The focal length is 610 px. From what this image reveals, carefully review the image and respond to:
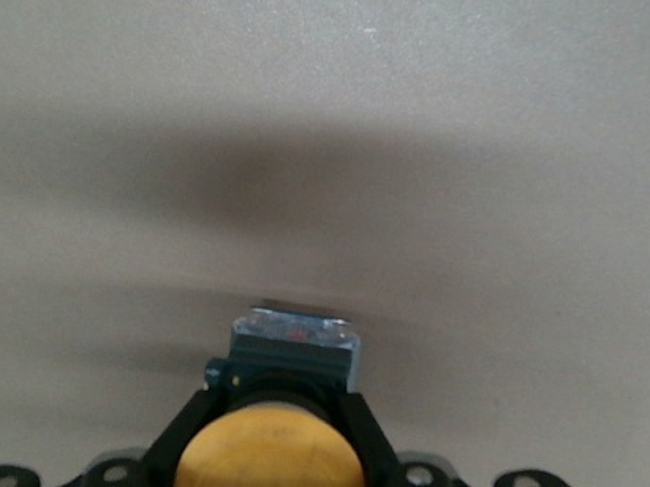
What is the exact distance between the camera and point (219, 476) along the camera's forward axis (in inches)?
4.79

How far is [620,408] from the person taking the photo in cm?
21.6

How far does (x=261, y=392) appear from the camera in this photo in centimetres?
13.7

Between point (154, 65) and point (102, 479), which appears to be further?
point (154, 65)

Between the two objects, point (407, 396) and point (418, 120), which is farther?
point (407, 396)

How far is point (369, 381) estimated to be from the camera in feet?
0.701

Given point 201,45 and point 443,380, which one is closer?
point 201,45

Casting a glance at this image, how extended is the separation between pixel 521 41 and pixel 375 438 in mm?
126

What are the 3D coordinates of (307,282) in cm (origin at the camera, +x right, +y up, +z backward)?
(-0.6, -1.3, -20.5)

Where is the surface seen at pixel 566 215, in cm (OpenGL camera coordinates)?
(7.9, 0.9, -19.9)

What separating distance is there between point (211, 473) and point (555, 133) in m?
0.143

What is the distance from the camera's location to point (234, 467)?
12.2 cm

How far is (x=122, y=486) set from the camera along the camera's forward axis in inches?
4.51

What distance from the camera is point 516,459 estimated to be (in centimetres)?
22.1

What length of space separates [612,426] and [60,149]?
0.688 feet

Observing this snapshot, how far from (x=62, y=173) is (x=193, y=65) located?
5.6cm

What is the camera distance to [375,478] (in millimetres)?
121

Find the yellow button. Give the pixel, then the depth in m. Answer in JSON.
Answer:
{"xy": [269, 484], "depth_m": 0.121}
